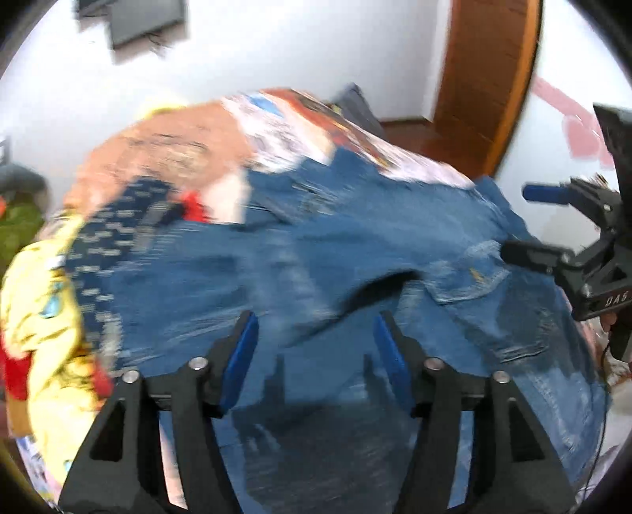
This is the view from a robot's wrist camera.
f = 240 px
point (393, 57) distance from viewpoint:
1.279 m.
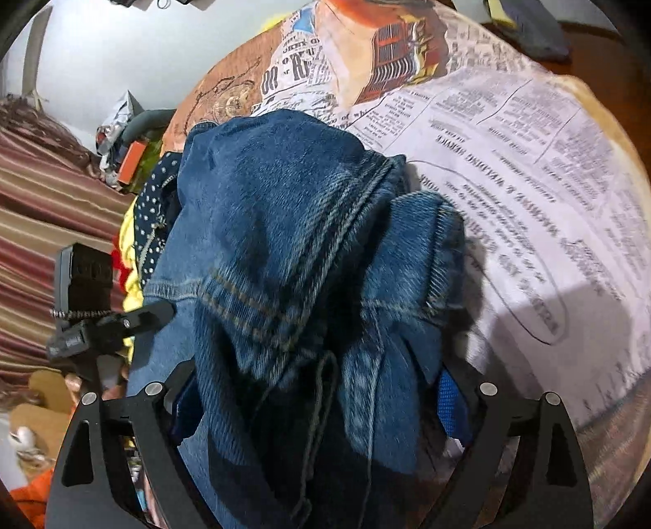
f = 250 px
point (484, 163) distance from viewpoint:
0.111 m.
